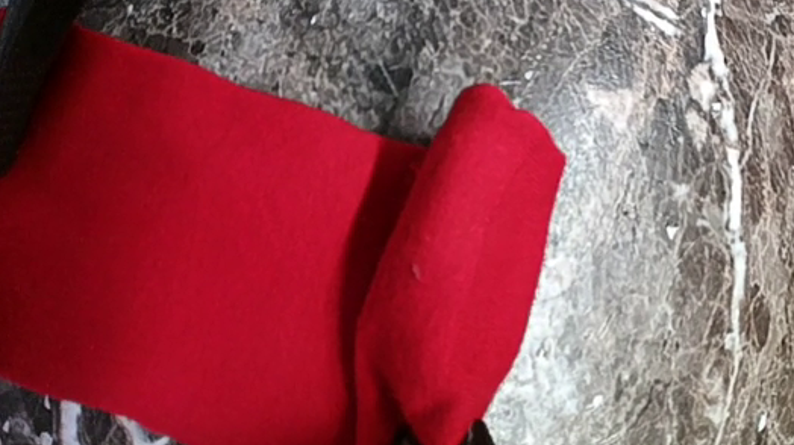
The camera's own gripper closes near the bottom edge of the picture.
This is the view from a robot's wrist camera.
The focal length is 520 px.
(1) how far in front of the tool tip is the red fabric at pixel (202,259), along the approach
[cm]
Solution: 1.8 centimetres
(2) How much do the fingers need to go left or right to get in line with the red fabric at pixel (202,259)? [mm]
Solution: 47 millimetres to the left
